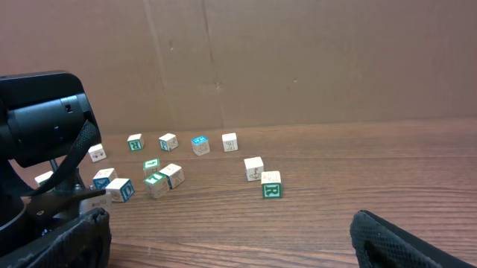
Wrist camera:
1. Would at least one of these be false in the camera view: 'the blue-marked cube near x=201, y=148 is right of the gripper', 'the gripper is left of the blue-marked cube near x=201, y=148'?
Yes
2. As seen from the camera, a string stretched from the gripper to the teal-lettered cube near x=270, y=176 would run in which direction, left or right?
Right
